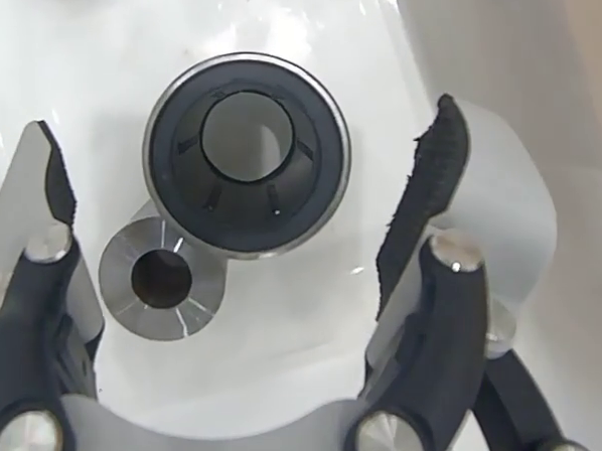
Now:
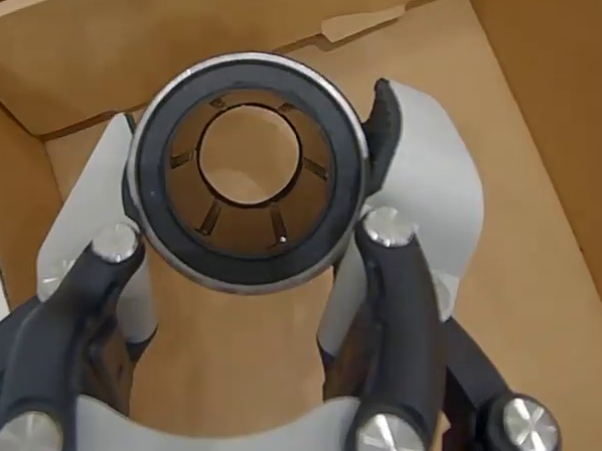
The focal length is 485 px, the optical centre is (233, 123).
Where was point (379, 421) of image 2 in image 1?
on the gripper
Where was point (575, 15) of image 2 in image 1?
out of view
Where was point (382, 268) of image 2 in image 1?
on the gripper
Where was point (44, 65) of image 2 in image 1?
out of view
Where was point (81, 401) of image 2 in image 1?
on the gripper
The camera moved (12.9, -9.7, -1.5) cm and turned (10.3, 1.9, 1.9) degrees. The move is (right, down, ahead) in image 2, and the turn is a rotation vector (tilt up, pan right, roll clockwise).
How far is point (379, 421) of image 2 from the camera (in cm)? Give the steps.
Same point in image 1: it moves with the camera, so can't triangulate
Depth by eye ~ 5.8 cm
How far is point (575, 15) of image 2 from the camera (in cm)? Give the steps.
Same point in image 1: out of view, so can't triangulate
Depth by eye ~ 15.2 cm
